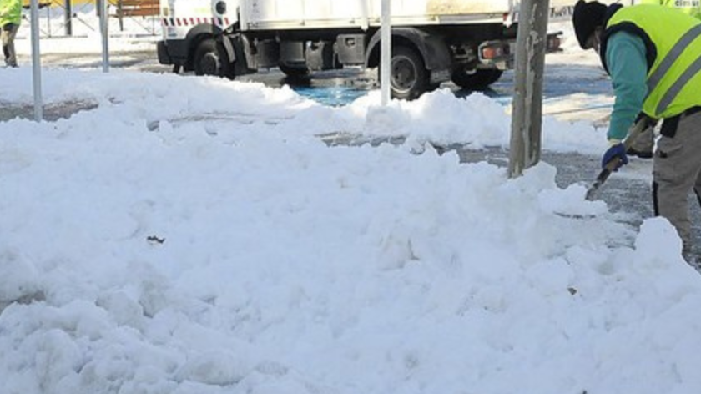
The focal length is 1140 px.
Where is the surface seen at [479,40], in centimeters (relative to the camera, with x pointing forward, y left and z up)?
(1476, -166, 202)

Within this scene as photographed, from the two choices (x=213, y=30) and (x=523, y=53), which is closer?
(x=523, y=53)

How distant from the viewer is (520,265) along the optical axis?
5.56 metres

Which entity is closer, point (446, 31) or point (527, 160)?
point (527, 160)

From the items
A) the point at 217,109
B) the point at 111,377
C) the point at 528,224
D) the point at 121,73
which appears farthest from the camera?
the point at 121,73

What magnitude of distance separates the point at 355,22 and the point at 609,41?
964 centimetres

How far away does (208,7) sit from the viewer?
17205 mm

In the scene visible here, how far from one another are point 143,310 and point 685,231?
328cm

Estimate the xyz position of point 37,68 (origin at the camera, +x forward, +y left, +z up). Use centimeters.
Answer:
(1123, 312, 128)

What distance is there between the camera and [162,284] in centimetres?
537

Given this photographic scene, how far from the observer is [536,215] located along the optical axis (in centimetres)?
598

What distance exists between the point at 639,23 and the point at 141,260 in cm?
297

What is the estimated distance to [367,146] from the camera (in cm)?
852

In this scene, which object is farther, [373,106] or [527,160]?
[373,106]

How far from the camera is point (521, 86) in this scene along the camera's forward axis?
24.8 feet

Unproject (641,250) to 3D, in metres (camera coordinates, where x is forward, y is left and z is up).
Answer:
(5.22, -1.31, -0.24)

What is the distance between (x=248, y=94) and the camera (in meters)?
14.0

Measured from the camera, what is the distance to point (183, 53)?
17.8 meters

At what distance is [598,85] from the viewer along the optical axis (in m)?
16.8

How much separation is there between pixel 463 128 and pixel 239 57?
669 centimetres

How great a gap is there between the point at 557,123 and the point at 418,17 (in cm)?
388

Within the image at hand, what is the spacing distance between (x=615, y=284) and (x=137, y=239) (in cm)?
273

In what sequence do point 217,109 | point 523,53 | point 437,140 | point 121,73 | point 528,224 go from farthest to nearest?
1. point 121,73
2. point 217,109
3. point 437,140
4. point 523,53
5. point 528,224
